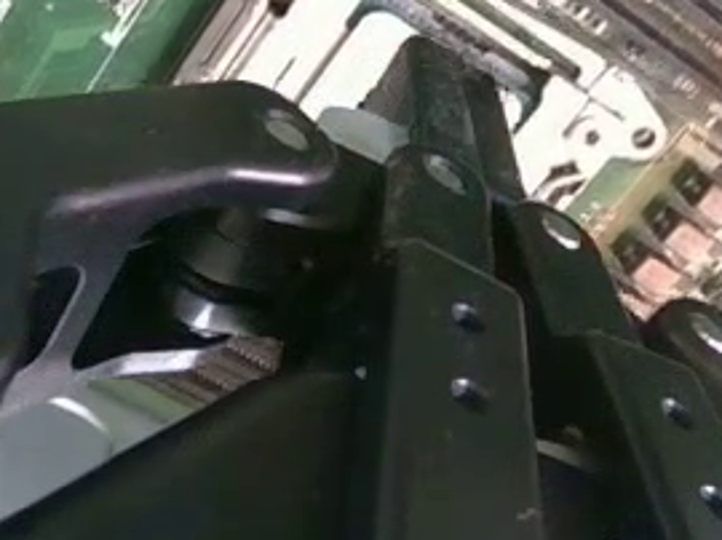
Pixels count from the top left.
### How far is the surface at [30, 380] to the surface at [177, 177]?
0.9 in

### Estimate how far from the lens the surface at [295, 156] is.
4.3 in

### Measure the surface at [260, 396] to the surface at [225, 530], straight line.
0.6 in

### Camera-to-surface at [137, 314] range?
4.3 in

### Compute the depth of the surface at [260, 396] in camera coordinates.
3.3 in

### How far away from the viewer does the surface at [225, 530] sit?
2.8 in

